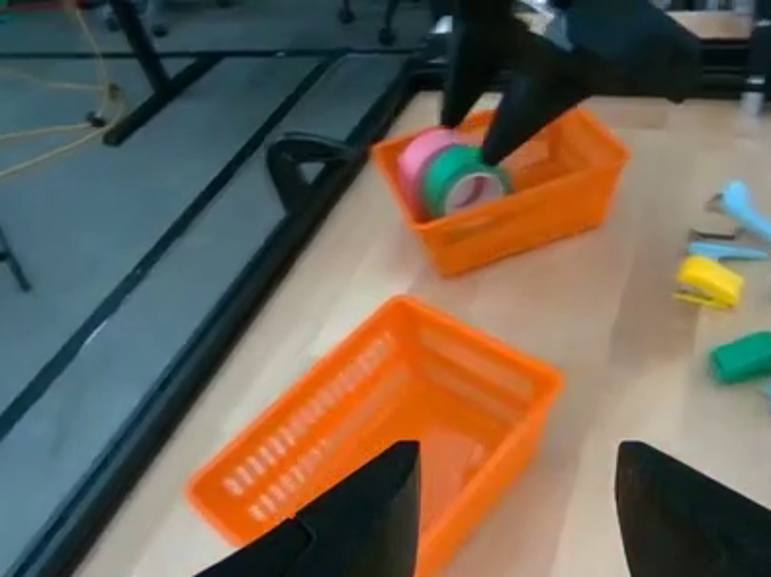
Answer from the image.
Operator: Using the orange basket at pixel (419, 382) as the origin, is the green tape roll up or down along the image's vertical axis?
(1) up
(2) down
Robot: 1
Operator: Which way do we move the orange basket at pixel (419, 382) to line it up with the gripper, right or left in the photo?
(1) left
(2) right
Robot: 2
